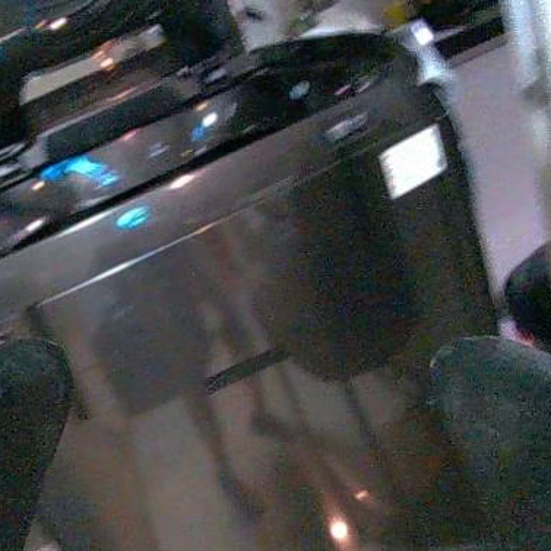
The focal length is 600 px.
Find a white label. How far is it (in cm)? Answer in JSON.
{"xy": [412, 161], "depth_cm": 58.4}
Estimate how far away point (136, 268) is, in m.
0.537
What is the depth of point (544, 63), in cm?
54.1
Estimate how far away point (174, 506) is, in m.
0.636
